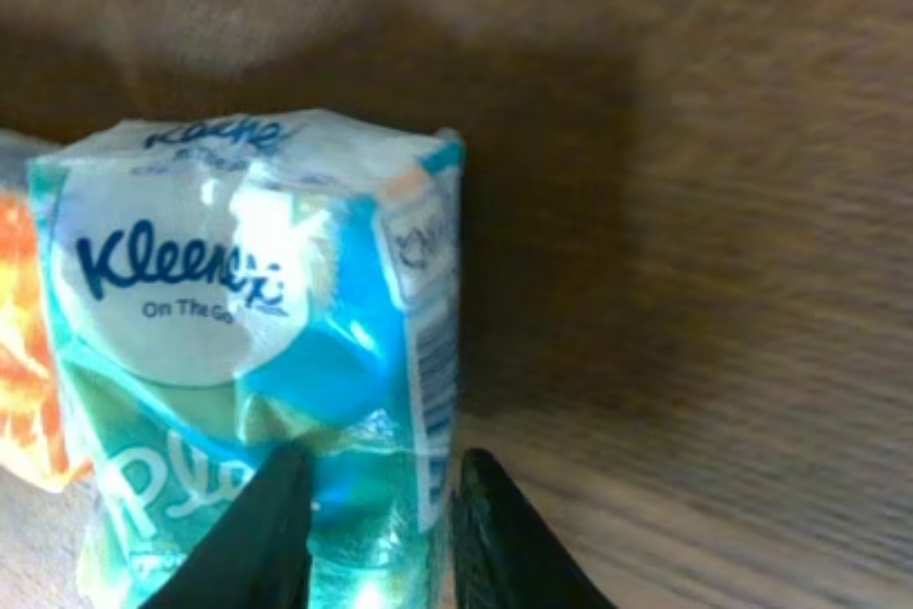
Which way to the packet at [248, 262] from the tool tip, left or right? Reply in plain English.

To bring the tool in line with the packet at [248, 262], nudge it left.

